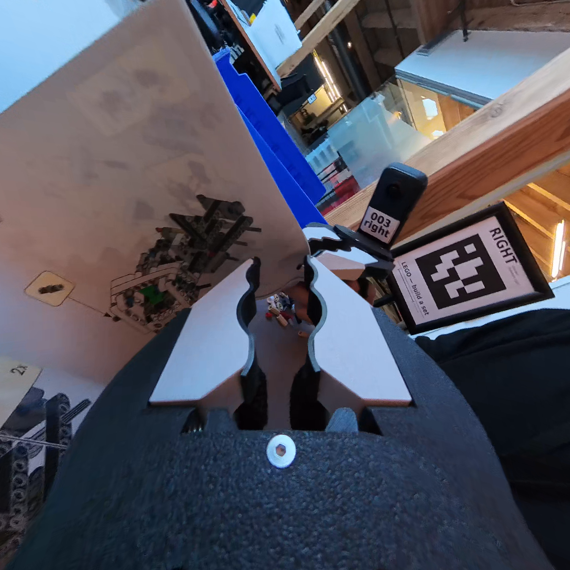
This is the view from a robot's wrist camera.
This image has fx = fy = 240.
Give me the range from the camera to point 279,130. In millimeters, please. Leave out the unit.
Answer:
422
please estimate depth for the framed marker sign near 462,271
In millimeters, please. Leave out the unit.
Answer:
617
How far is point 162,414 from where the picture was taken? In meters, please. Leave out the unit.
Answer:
0.060
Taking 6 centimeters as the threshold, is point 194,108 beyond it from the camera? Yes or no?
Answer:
Yes
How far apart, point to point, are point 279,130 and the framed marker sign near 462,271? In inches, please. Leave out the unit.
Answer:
22.1
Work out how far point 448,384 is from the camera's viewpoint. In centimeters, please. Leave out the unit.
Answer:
6.7
